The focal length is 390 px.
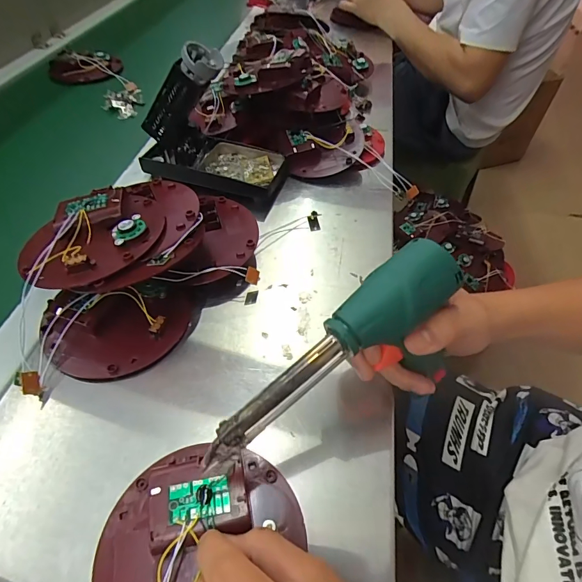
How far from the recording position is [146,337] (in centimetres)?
32.5

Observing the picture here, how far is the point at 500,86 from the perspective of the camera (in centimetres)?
86.5

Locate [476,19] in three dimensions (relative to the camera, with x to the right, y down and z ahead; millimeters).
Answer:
(346, -507, 721)

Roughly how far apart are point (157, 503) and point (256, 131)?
1.465 ft

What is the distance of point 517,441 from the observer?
42.0cm

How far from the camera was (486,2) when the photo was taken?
0.703m

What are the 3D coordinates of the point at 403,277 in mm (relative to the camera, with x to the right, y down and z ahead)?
(68, -8, 233)

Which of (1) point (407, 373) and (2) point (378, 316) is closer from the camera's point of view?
(2) point (378, 316)

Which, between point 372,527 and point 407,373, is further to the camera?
point 372,527

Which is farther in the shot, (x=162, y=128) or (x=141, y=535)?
(x=162, y=128)

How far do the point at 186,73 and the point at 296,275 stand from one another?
23.4 centimetres

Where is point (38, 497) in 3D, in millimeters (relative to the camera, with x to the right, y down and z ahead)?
(-166, 135, 253)

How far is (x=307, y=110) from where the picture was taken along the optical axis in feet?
1.590

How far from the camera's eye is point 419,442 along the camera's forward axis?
445 mm

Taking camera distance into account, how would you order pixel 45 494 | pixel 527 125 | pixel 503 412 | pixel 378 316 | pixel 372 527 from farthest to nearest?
1. pixel 527 125
2. pixel 372 527
3. pixel 503 412
4. pixel 45 494
5. pixel 378 316

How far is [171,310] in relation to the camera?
346mm

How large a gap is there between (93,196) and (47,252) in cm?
6.5

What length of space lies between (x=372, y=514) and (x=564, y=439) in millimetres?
266

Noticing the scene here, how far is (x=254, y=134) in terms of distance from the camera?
52.1 centimetres

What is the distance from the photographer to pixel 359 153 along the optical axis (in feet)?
1.638

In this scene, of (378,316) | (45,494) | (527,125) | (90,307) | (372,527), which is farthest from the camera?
(527,125)

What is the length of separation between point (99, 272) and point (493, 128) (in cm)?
100.1

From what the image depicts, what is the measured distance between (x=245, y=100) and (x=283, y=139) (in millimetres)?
66
